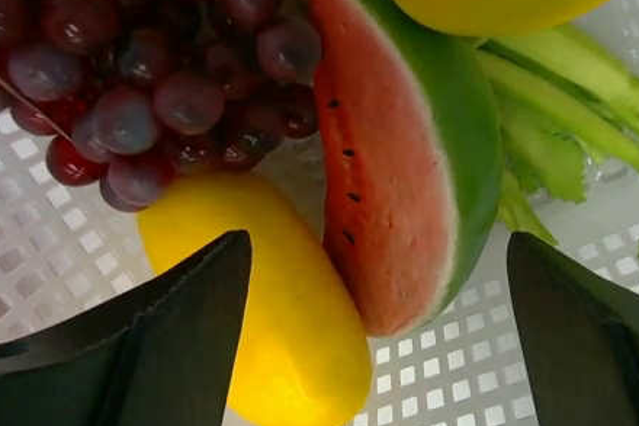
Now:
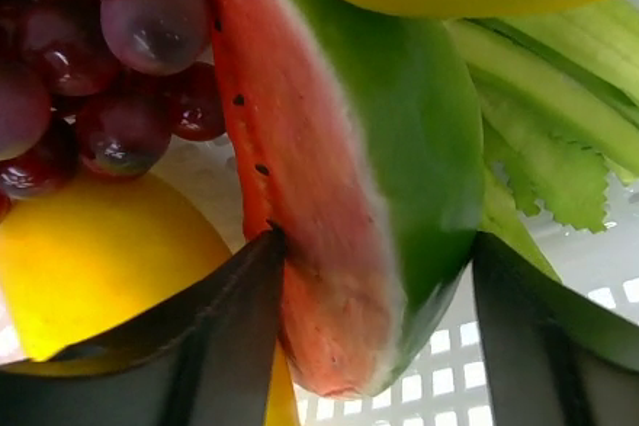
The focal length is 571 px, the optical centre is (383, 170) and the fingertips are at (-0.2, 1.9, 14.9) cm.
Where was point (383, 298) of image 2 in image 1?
[443, 223]
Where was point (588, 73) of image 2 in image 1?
[565, 79]
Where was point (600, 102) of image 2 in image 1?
[574, 100]
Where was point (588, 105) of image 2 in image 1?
[567, 103]
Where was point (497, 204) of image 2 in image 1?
[507, 183]
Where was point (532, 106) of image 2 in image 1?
[527, 107]
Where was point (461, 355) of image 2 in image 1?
[487, 303]
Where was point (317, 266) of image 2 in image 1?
[390, 217]
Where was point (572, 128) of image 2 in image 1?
[557, 121]
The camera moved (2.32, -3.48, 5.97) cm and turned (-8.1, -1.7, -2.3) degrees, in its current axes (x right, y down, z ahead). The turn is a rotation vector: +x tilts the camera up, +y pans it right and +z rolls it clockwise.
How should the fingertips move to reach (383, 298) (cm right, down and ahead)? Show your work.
In image 1: (443, 223)
Lens distortion: small
With the camera's turn undone = (443, 223) rotated by (8.1, 1.7, 2.3) degrees = (459, 145)
Shift in y = 145 - 298 = -153 px
Pixels from centre = 145 - 170 = -25 px
Depth = (focal length * move down - pixels from centre * move ahead) / shift = (571 * (-3.48) - (-25) * 5.97) / (-153) = (-1987.08 - (-149.25)) / (-153) = -1837.83 / (-153) = 12.0 cm
Right of the camera = (x - centre x) * depth / focal length = (383 - 383) * 12.0 / 571 = 0.0 cm
Down from the camera = (y - centre y) * depth / focal length = (298 - 170) * 12.0 / 571 = 2.7 cm
From the fingertips = (right, down, depth) - fingertips = (0.0, 2.7, 12.0) - (-0.2, 1.9, 14.9) = (0.2, 0.8, -2.9) cm
Would closing now pinch that exact spot? maybe
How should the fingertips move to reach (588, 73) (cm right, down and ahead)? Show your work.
In image 1: (565, 79)
Lens distortion: small
With the camera's turn undone = (565, 79) rotated by (8.1, 1.7, 2.3) degrees = (596, 1)
Shift in y = 1 - 73 = -72 px
Pixels from centre = 1 - 170 = -169 px
Depth = (focal length * move down - pixels from centre * move ahead) / shift = (571 * (-3.48) - (-169) * 5.97) / (-72) = (-1987.08 - (-1008.93)) / (-72) = -978.15 / (-72) = 13.6 cm
Right of the camera = (x - centre x) * depth / focal length = (588 - 383) * 13.6 / 571 = 4.9 cm
Down from the camera = (y - centre y) * depth / focal length = (73 - 170) * 13.6 / 571 = -2.3 cm
From the fingertips = (right, down, depth) - fingertips = (4.9, -2.3, 13.6) - (-0.2, 1.9, 14.9) = (5.1, -4.2, -1.3) cm
Would closing now pinch that exact spot? no
